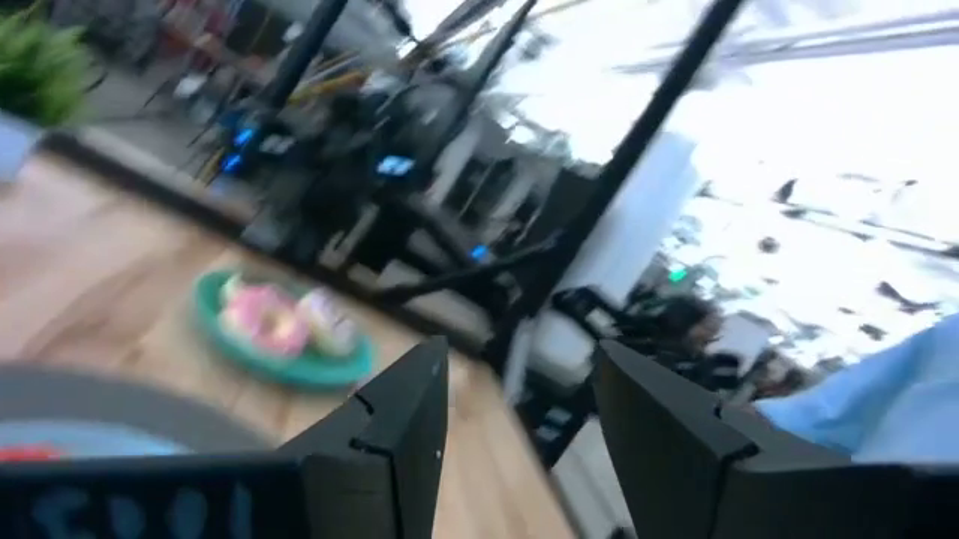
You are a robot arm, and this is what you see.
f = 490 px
- Along the approach direction, how far is the light-blue plate near (315, 372) past the fingertips (centimeters)? No need to be exact. Number only.
= 23
- What's the lateral misalignment of the light-blue plate near (315, 372) relative to the jaws (centimeters)? No need to be exact. Number only. Use signs: + is right.
= -14
- From the gripper's perspective, how far above or below its aim is the light-blue plate near (315, 372) (centimeters)? No need to be exact. Number only. Use signs: + is down.
= 14
- Am I to the right of the donut near (258, 315), meaning I should slide left? True or false?
= True.
- How far in front of the tool tip does the donut near (258, 315) sit along the gripper's axis, ignoring sideways offset (centimeters)? No need to be exact. Number only.
= 26
